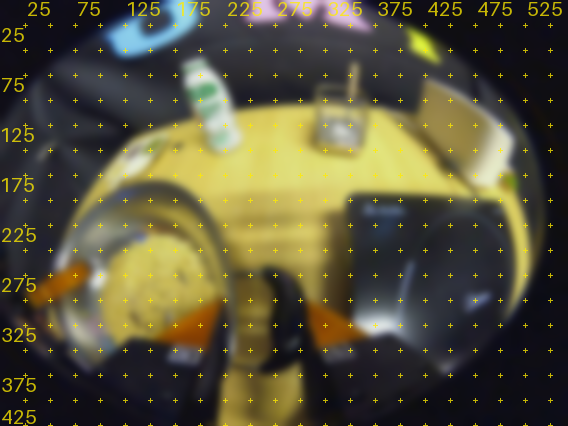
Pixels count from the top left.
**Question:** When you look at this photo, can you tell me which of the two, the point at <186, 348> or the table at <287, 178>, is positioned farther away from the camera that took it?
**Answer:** table at <287, 178>

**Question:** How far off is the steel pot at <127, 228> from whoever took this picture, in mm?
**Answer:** 186

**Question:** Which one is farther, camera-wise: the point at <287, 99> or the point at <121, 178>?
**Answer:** point at <287, 99>

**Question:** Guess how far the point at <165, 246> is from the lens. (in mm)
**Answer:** 188

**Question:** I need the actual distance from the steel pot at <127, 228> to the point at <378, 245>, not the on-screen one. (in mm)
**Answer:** 284

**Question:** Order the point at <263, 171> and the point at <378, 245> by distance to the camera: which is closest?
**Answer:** point at <378, 245>

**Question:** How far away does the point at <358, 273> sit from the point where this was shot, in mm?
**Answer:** 129

